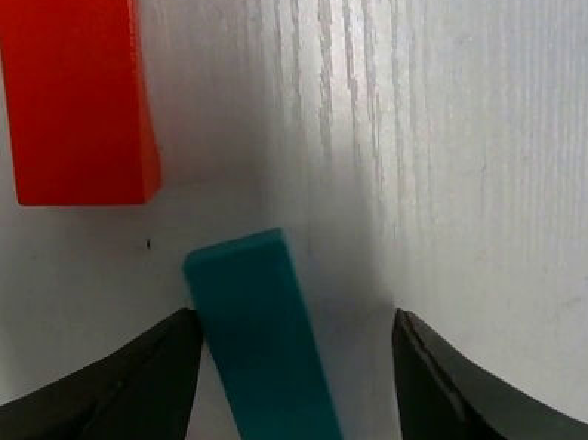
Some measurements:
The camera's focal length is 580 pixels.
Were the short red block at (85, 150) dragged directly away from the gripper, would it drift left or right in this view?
left

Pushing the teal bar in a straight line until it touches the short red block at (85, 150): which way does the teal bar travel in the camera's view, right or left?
left

